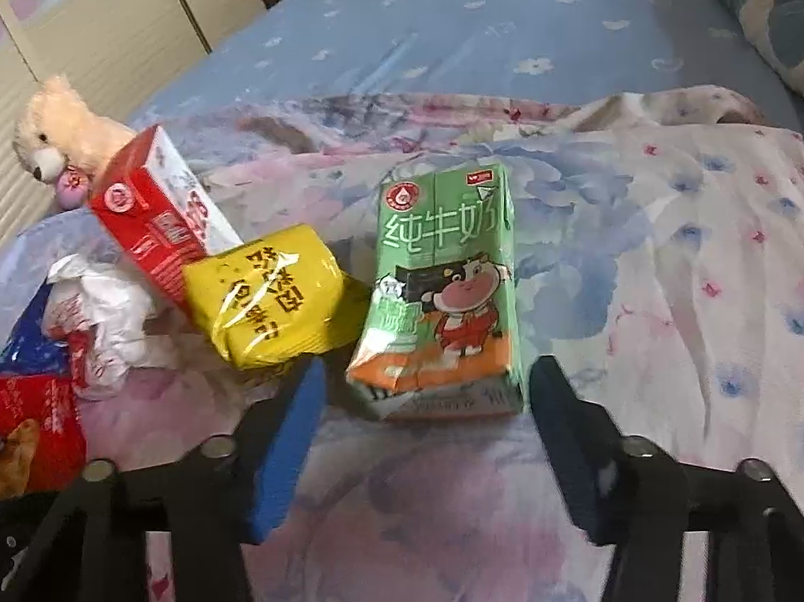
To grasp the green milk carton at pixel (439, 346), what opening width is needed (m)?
0.043 m
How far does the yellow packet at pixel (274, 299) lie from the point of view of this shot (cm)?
12.9 cm
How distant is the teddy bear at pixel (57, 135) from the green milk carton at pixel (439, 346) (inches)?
19.9 in
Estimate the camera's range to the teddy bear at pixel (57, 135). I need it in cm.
35.4 cm
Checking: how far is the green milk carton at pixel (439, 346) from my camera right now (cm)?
11.9 cm
